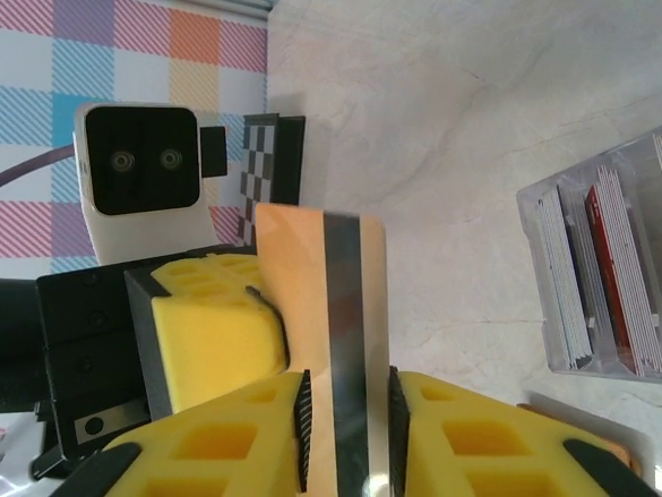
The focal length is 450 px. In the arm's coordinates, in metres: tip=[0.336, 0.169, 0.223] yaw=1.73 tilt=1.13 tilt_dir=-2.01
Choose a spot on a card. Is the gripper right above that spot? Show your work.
Card: pixel (295, 282)
Where the gripper would land: (352, 393)
Offset right in the image: about -0.012 m
Offset up in the image: about 0.023 m
Image right, in the arm's axes = (cos(yaw), sin(yaw)) = (cos(1.73), sin(1.73)) = (-0.159, 0.987)
Image up, in the arm's axes = (-sin(yaw), cos(yaw)) = (-0.987, -0.159)
Move = offset right * image right + offset up * image up = -0.012 * (-0.159, 0.987) + 0.023 * (-0.987, -0.159) = (-0.021, -0.016) m
New position = tip + move = (0.336, 0.169) + (-0.021, -0.016) = (0.315, 0.153) m
Length of the move = sqrt((-0.021)^2 + (-0.016)^2) = 0.026 m
Lined up (within 0.02 m)? 0.026 >= 0.02, so no
